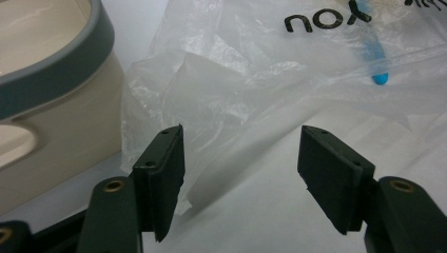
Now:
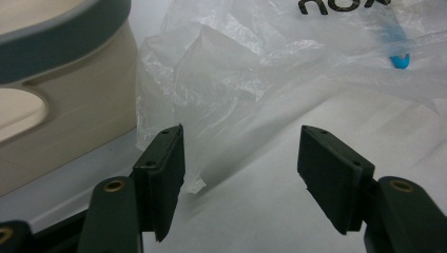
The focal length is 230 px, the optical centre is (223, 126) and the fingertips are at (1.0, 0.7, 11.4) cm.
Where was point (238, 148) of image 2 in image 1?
[225, 170]
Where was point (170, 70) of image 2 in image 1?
[156, 94]
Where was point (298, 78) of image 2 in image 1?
[282, 100]
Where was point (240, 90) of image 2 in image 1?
[226, 114]
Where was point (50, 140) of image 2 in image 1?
[41, 165]
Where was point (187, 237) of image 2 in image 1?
out of view
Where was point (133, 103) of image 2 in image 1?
[118, 128]
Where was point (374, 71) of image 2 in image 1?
[354, 88]
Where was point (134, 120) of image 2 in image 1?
[119, 144]
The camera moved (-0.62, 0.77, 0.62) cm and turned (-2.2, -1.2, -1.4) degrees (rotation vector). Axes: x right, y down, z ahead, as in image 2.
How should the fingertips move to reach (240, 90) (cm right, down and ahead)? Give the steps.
Same point in image 1: (226, 114)
Lens distortion: small, but the point shifts too little to triangulate reliably
Depth ≈ 17.3 cm
Right of the camera = (x - centre x) · depth / focal length = (240 - 223) · 17.3 / 230 = 1.3 cm
Down from the camera = (y - centre y) · depth / focal length = (90 - 126) · 17.3 / 230 = -2.7 cm
Offset = (right, down, depth) - fingertips = (1.3, -2.7, 17.3) - (1.0, 0.7, 11.4) = (0.3, -3.4, 5.9) cm
Would the fingertips close on that exact spot? no
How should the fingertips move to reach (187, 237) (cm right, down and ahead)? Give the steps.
Same point in image 1: out of view, so can't triangulate
Depth ≈ 12.8 cm
Right of the camera = (x - centre x) · depth / focal length = (187 - 223) · 12.8 / 230 = -2.0 cm
Down from the camera = (y - centre y) · depth / focal length = (237 - 126) · 12.8 / 230 = 6.2 cm
Offset = (right, down, depth) - fingertips = (-2.0, 6.2, 12.8) - (1.0, 0.7, 11.4) = (-3.0, 5.5, 1.4) cm
Would the fingertips close on that exact spot? no
